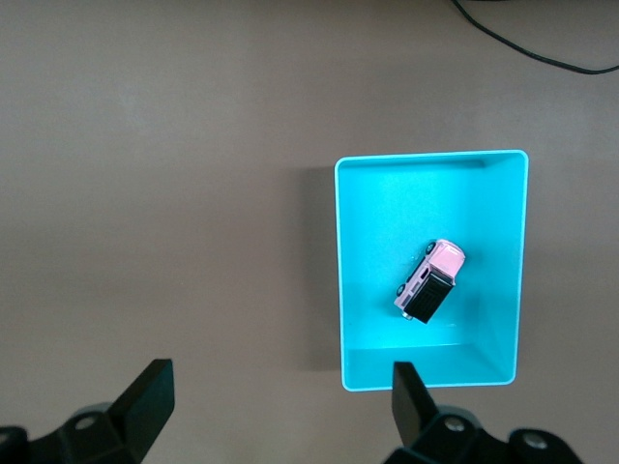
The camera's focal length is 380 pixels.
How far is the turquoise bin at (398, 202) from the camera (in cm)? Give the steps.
Real size ≈ 25.6 cm
Edge pixels: (339, 273), (522, 267)
Size in the image = √((522 − 339)² + (273 − 267)²) = 183 px
Depth = focal length × real size ÷ size in the image = 380 × 25.6 ÷ 183 = 53.2 cm
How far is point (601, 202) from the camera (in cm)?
57.4
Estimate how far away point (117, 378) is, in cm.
62.7
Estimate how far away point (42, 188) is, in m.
0.57
